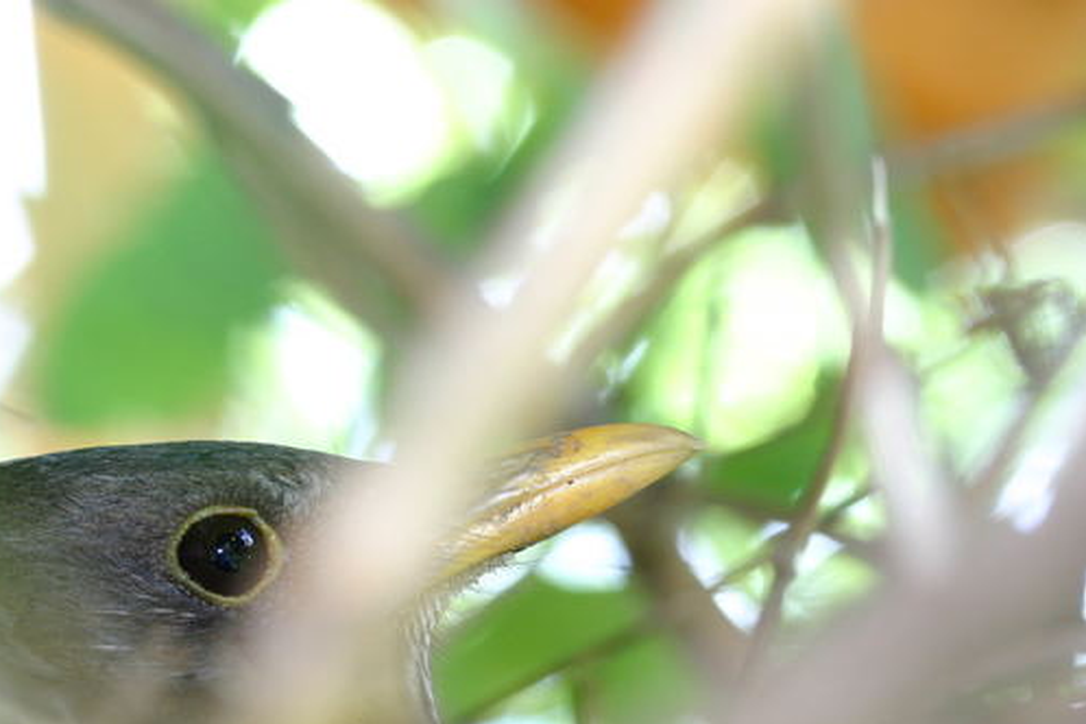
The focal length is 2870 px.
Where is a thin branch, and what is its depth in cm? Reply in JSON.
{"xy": [838, 419], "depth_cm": 27.4}
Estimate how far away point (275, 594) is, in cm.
31.0
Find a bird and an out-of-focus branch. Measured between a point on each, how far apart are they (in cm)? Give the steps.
Bird: pixel (136, 572), depth ≈ 31.9 cm
Out-of-focus branch: pixel (679, 589), depth ≈ 31.9 cm
Difference across the image ≈ 6.0 cm
Depth difference = 31.9 - 31.9 = 0.0 cm
Straight-line distance = √(difference across the image² + depth difference²) = √(6.0² + 0.0²) = 6.0 cm
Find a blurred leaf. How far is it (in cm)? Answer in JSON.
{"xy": [162, 310], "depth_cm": 33.1}
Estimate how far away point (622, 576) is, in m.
0.332
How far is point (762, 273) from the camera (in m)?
0.363
